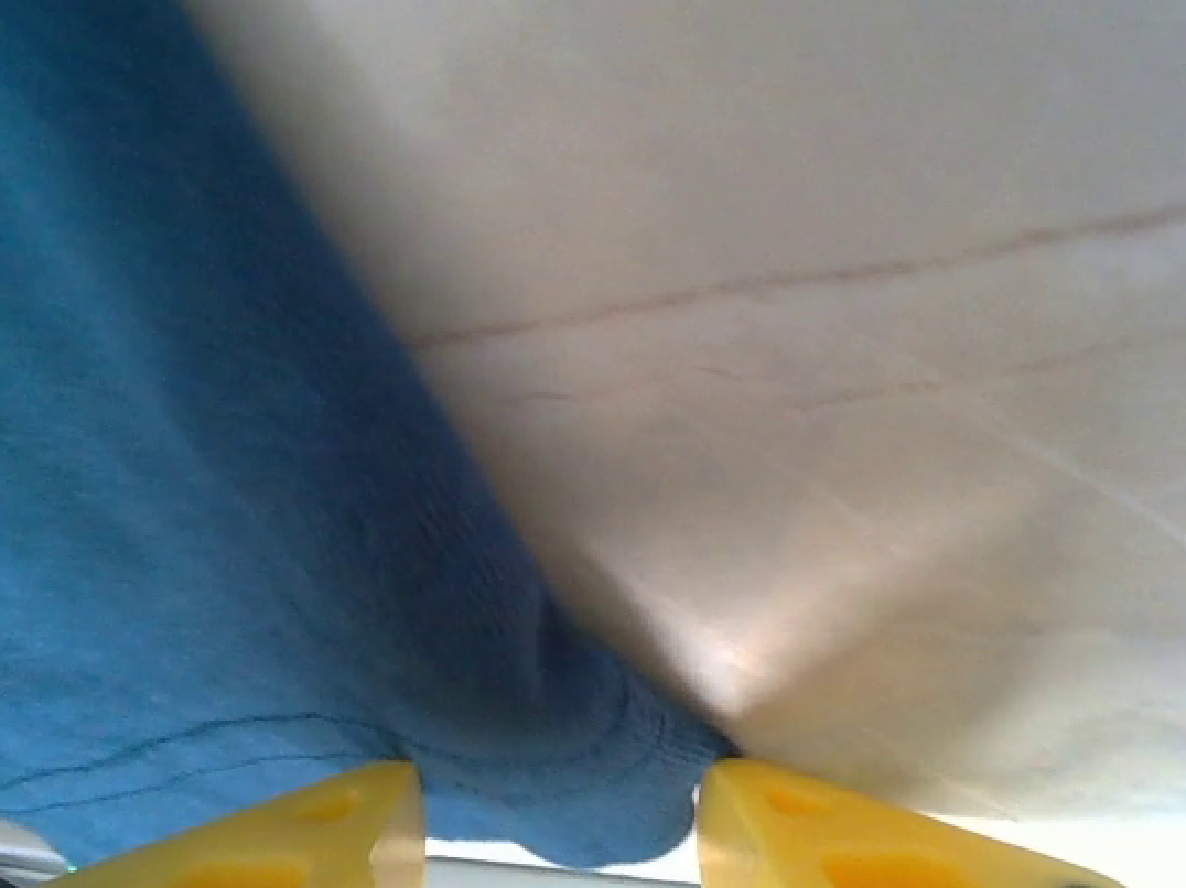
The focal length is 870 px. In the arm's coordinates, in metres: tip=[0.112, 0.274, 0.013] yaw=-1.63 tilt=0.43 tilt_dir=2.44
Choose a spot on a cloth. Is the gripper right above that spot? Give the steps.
Cloth: at (113, 386)
Spot straight below the gripper: (556, 803)
Offset right in the image ≈ -0.035 m
Offset up in the image ≈ 0.049 m
Image right, in the arm's axes = (cos(yaw), sin(yaw)) = (cos(-1.63), sin(-1.63)) = (-0.059, -0.998)
Image up, in the arm's axes = (-sin(yaw), cos(yaw)) = (0.998, -0.059)
Move = offset right × image right + offset up × image up = -0.035 × (-0.059, -0.998) + 0.049 × (0.998, -0.059) = (0.051, 0.032) m
Goal = tip + move = (0.112, 0.274) + (0.051, 0.032) = (0.163, 0.306) m
Length of the move = √(0.051² + 0.032²) = 0.060 m
Lined up (within 0.02 m)? 0.060 ≥ 0.02, so no
